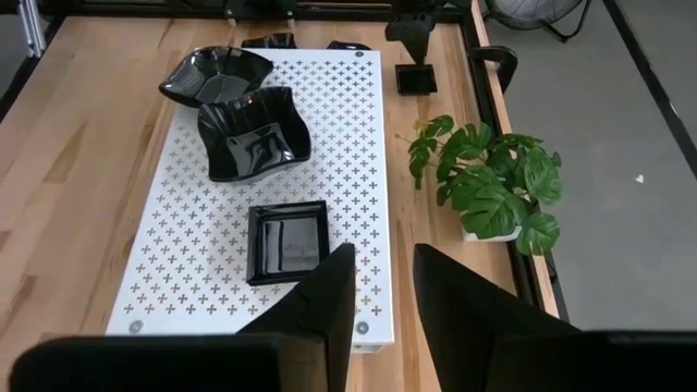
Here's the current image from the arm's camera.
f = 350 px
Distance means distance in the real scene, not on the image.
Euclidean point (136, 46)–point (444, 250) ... 61.3 cm
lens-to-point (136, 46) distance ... 60.5 cm
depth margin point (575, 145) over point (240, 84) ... 122.9 cm
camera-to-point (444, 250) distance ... 44.1 cm
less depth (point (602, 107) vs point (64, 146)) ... point (64, 146)
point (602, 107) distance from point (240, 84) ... 191.7 cm
